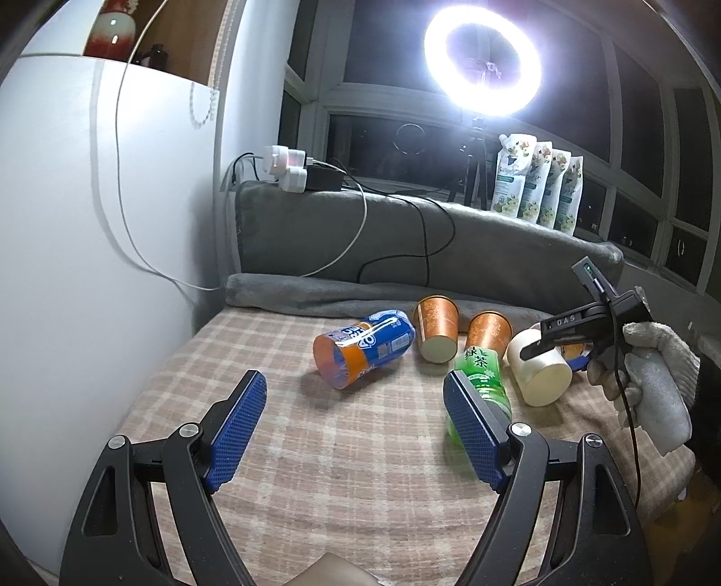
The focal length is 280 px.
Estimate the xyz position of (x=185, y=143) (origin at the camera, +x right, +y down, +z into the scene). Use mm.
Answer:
(-262, -241, 319)

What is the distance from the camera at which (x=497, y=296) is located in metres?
0.481

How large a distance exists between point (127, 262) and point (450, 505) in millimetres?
443

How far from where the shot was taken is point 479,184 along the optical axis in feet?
1.641

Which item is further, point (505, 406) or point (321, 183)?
point (321, 183)

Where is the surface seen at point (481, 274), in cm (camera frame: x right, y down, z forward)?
(22.7, -4.7, 46.6)

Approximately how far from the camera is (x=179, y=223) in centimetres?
36.3

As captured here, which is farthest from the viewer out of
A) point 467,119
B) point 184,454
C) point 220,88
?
point 467,119

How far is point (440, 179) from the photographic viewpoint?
1135mm

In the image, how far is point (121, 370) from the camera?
0.845ft

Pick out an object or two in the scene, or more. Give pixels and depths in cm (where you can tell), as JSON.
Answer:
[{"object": "blue-orange bottle", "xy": [361, 352], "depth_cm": 30.1}, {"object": "ring light", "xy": [482, 57]}, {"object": "grey blanket", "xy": [361, 289], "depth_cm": 46.3}, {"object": "cloth", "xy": [316, 451], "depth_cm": 23.1}, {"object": "green tea bottle", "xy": [482, 383]}]

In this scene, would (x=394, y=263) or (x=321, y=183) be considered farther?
(x=394, y=263)

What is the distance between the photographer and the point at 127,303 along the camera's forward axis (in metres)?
0.271

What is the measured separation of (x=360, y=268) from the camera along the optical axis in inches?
18.97

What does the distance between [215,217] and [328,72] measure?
94.0 cm

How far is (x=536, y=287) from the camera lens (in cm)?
46.4

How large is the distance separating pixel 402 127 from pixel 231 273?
98.9 cm

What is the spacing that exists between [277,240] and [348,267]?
134 mm
